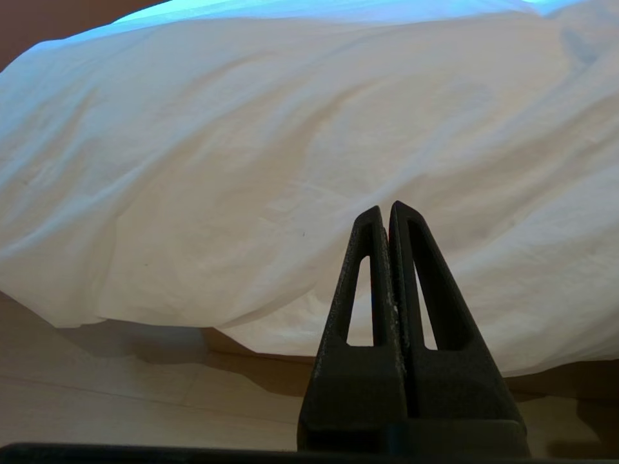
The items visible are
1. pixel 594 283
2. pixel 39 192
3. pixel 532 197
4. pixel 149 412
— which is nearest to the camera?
pixel 594 283

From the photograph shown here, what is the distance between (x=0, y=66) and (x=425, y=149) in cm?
150.2

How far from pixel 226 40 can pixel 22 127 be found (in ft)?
0.984

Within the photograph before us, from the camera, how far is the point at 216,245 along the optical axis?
516mm

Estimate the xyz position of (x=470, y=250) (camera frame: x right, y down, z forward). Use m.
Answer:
(0.170, 0.019, 0.425)

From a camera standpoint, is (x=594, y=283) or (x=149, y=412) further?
(x=149, y=412)

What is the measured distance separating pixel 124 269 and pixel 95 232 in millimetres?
58

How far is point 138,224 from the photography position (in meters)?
0.534

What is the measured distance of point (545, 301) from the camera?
0.387m

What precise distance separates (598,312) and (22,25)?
1781mm

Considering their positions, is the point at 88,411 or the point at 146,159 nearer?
the point at 146,159

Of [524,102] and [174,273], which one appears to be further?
[174,273]

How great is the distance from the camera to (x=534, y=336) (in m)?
0.411

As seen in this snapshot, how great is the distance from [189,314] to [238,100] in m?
0.285

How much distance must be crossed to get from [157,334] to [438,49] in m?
0.819

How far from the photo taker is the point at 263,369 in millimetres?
866

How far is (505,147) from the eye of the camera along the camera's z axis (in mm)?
405

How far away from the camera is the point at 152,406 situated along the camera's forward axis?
85.0 cm

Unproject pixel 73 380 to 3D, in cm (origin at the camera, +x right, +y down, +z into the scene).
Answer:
(-49.4, 31.4, 92.3)

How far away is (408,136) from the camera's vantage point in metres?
0.443

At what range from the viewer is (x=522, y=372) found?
44.3cm

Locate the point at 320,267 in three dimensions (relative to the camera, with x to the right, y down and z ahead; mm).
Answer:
(14, 40, 482)

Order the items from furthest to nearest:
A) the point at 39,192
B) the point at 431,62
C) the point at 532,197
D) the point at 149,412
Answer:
the point at 149,412 → the point at 39,192 → the point at 431,62 → the point at 532,197
